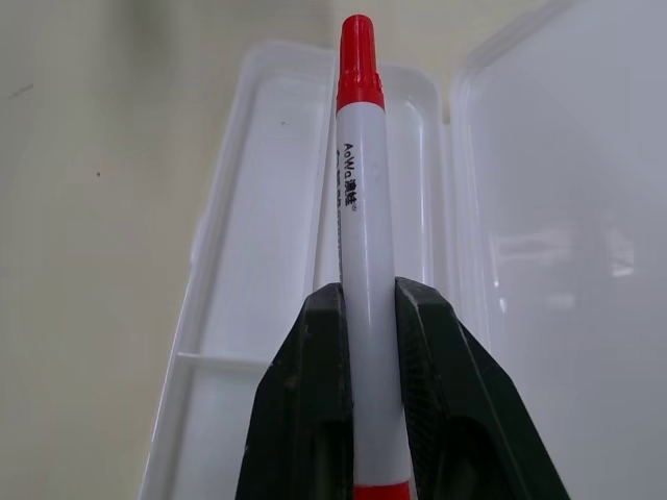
The spot at (558, 68) lies at roughly 14.5 centimeters from the camera.
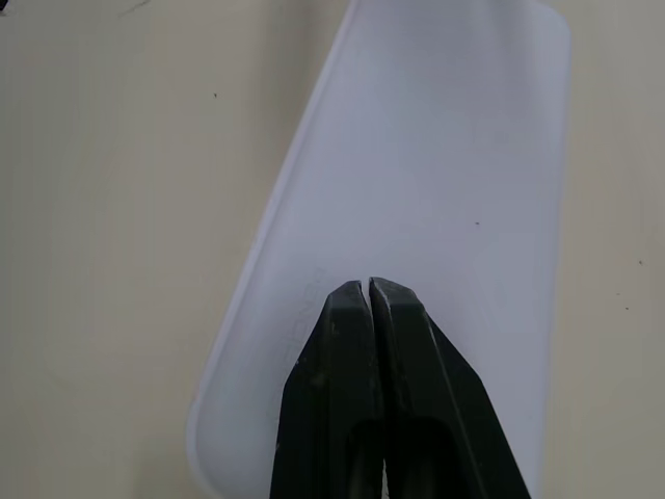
The spot at (159, 317) lies at roughly 10.6 centimeters from the camera.
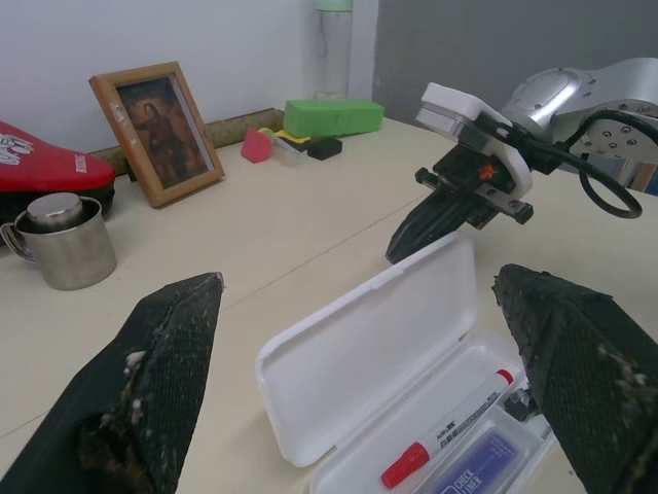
The spot at (304, 29) lies at roughly 78.7 centimeters from the camera.
